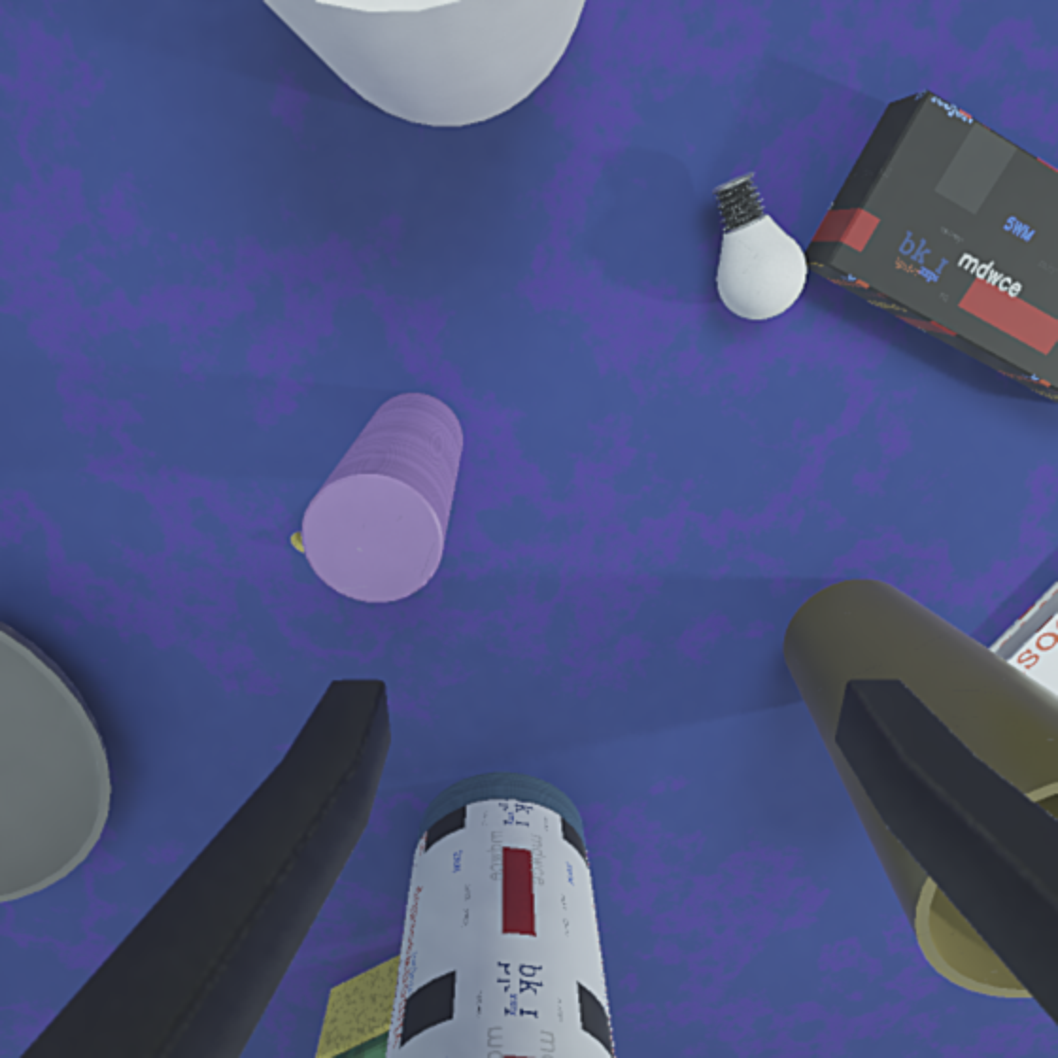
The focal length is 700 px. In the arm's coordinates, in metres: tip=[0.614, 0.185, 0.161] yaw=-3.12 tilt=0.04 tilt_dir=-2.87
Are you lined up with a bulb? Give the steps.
Bulb: at (754, 255)
Going straight down, the gripper lands at: (553, 456)
Gap right in the picture ≈ 0.051 m
Gap up in the picture ≈ 0.061 m
Picture right, in the arm's axes = (cos(yaw), sin(yaw)) = (cos(-3.12), sin(-3.12)) = (-1.000, -0.022)
Picture up, in the arm's axes = (-sin(yaw), cos(yaw)) = (0.022, -1.000)
Move = gap right * picture right + gap up * picture up = 0.051 * (-1.000, -0.022) + 0.061 * (0.022, -1.000) = (-0.050, -0.062) m
New position = tip + move = (0.614, 0.185) + (-0.050, -0.062) = (0.564, 0.123) m
Distance to move = sqrt((-0.050)^2 + (-0.062)^2) = 0.080 m
Lined up (within 0.02 m)? 0.080 >= 0.02, so no
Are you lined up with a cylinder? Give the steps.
Cylinder: at (388, 503)
Going straight down, the gripper lands at: (553, 456)
Gap right in the picture ≈ -0.041 m
Gap up in the picture ≈ 0.015 m (as if seen from straight overhead; perspective puts the point's pixel below the landing spot)
Picture right, in the arm's axes = (cos(yaw), sin(yaw)) = (cos(-3.12), sin(-3.12)) = (-1.000, -0.022)
Picture up, in the arm's axes = (-sin(yaw), cos(yaw)) = (0.022, -1.000)
Move = gap right * picture right + gap up * picture up = -0.041 * (-1.000, -0.022) + 0.015 * (0.022, -1.000) = (0.041, -0.014) m
New position = tip + move = (0.614, 0.185) + (0.041, -0.014) = (0.655, 0.171) m
Distance to move = sqrt(0.041^2 + (-0.014)^2) = 0.043 m
Lined up (within 0.02 m)? 0.043 >= 0.02, so no
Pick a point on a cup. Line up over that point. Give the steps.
Cup: at (964, 699)
Going straight down, the gripper lands at: (553, 456)
Gap right in the picture ≈ 0.098 m
Gap up in the picture ≈ -0.042 m
Picture right, in the arm's axes = (cos(yaw), sin(yaw)) = (cos(-3.12), sin(-3.12)) = (-1.000, -0.022)
Picture up, in the arm's axes = (-sin(yaw), cos(yaw)) = (0.022, -1.000)
Move = gap right * picture right + gap up * picture up = 0.098 * (-1.000, -0.022) + (-0.042) * (0.022, -1.000) = (-0.099, 0.040) m
New position = tip + move = (0.614, 0.185) + (-0.099, 0.040) = (0.515, 0.225) m
Distance to move = sqrt((-0.099)^2 + 0.040^2) = 0.107 m
Lined up before the move (within 0.02 m)? 0.107 >= 0.02, so no
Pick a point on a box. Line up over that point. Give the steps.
Box: at (951, 237)
Going straight down, the gripper lands at: (553, 456)
Gap right in the picture ≈ 0.104 m
Gap up in the picture ≈ 0.066 m
Picture right, in the arm's axes = (cos(yaw), sin(yaw)) = (cos(-3.12), sin(-3.12)) = (-1.000, -0.022)
Picture up, in the arm's axes = (-sin(yaw), cos(yaw)) = (0.022, -1.000)
Move = gap right * picture right + gap up * picture up = 0.104 * (-1.000, -0.022) + 0.066 * (0.022, -1.000) = (-0.103, -0.068) m
New position = tip + move = (0.614, 0.185) + (-0.103, -0.068) = (0.511, 0.117) m
Distance to move = sqrt((-0.103)^2 + (-0.068)^2) = 0.123 m
Lined up before the move (within 0.02 m)? 0.123 >= 0.02, so no
